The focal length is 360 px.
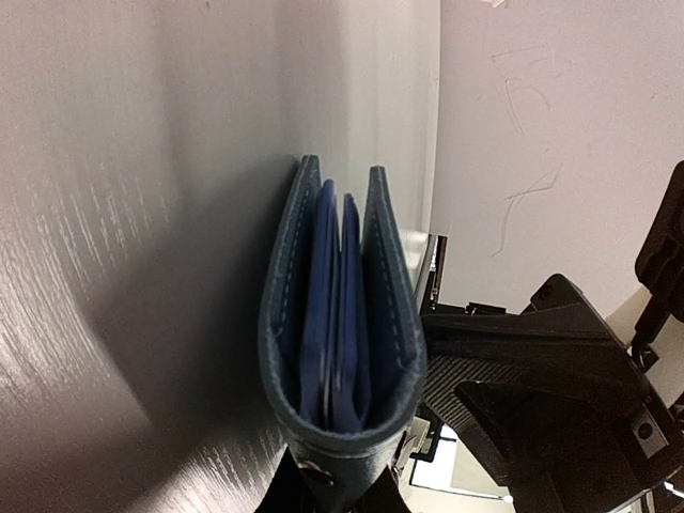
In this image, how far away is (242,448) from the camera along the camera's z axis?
86 millimetres

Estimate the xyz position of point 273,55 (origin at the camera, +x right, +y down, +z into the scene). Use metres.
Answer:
(-0.013, -0.043, 0.073)

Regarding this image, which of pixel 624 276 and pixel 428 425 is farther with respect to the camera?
pixel 428 425

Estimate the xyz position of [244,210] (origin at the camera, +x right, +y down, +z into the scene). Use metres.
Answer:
(-0.018, -0.008, 0.074)

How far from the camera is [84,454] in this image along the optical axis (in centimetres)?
3.9

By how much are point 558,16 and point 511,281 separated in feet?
1.663

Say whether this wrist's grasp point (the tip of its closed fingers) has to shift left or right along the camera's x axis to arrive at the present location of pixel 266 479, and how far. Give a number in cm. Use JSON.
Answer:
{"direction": "left", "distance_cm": 2.1}

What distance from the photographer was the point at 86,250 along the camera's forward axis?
1.55 inches

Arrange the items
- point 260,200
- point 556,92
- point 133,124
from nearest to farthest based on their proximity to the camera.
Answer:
point 133,124
point 260,200
point 556,92

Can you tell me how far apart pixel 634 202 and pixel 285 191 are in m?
0.704

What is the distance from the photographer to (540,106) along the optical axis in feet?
1.651

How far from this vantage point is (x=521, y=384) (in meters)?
0.090

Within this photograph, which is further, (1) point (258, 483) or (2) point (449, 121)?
(2) point (449, 121)

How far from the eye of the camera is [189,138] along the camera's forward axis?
0.055m

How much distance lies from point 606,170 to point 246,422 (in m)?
0.681

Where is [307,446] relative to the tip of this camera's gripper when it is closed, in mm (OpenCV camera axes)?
(-3, -28, -51)

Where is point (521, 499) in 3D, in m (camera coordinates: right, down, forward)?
(0.069, 0.092, 0.100)

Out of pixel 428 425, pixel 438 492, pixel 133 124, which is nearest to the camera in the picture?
pixel 133 124

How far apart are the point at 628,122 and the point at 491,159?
26.9 cm

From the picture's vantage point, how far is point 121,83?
39mm

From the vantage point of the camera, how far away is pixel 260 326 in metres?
0.053

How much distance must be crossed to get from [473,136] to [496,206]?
138mm

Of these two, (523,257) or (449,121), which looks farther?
(523,257)

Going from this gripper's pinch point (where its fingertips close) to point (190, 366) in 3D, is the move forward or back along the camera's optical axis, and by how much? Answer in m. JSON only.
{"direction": "back", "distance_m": 0.030}

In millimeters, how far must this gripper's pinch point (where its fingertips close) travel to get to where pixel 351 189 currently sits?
92

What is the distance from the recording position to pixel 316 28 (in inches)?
3.55

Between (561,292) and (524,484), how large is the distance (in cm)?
8.5
